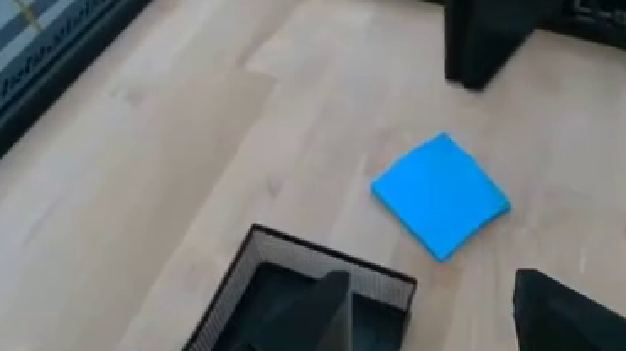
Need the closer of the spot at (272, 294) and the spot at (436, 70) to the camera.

Pretty sure it's the spot at (272, 294).

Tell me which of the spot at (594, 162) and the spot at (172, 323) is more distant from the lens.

Looks like the spot at (594, 162).

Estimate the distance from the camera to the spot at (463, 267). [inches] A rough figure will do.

I'd estimate 14 inches.

